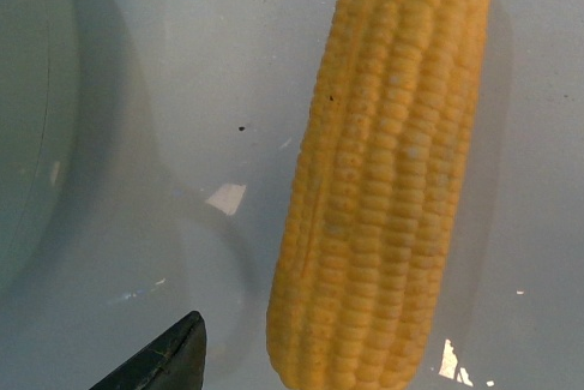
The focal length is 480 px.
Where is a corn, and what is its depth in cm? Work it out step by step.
Pixel: (384, 147)
Endpoints: (302, 142), (462, 175)
Size in pixels = sqrt((462 - 302)^2 + (175 - 142)^2) = 163 px
True size ≈ 4.5 cm
Depth = focal length * true size / size in pixels = 480 * 4.5 / 163 = 13.3 cm
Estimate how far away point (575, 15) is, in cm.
15.8
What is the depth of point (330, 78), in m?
0.129
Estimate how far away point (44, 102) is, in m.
0.184
